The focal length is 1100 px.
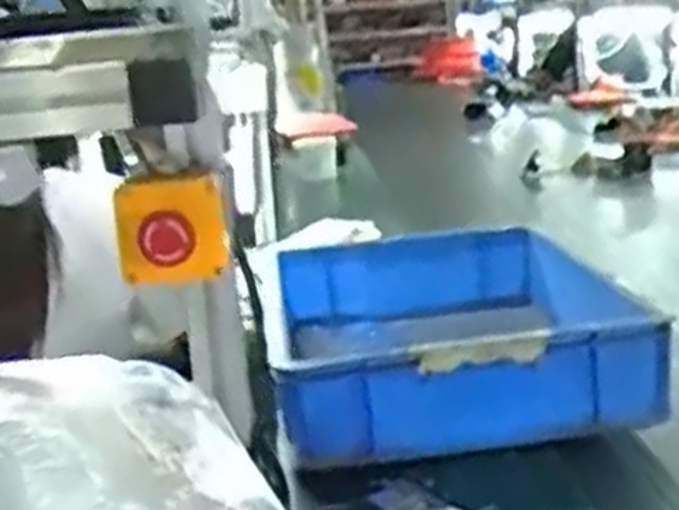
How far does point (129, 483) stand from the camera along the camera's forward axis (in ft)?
2.179

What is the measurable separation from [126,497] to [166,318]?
3.223 feet

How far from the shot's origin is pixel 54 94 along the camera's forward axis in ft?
2.057

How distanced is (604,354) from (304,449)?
1.085 ft

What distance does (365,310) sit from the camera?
67.24 inches

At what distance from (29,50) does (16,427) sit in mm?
227

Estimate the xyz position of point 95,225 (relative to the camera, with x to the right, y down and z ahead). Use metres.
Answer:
(-0.324, -0.039, 1.463)

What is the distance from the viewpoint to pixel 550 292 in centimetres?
171.2

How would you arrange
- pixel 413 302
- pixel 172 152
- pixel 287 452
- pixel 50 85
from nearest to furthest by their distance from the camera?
pixel 50 85
pixel 172 152
pixel 287 452
pixel 413 302

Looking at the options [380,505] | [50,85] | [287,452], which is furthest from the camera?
[287,452]

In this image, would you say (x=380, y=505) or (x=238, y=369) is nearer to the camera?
(x=238, y=369)

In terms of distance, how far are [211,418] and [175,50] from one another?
0.785 feet

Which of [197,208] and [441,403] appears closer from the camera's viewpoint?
[197,208]

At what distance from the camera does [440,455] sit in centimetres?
117.8

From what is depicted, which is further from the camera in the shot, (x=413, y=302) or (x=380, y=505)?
(x=413, y=302)

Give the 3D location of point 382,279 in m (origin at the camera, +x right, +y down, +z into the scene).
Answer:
(0.066, 0.038, 1.717)

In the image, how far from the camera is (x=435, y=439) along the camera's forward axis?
117.9cm

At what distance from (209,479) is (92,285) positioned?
2.898 feet

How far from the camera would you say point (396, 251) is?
5.725 feet

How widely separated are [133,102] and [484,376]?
62.4 centimetres

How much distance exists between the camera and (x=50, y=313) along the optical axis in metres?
1.576

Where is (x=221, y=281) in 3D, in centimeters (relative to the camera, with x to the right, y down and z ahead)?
(-8.2, 1.8, 77.0)

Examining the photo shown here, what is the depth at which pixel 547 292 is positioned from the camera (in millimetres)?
1714
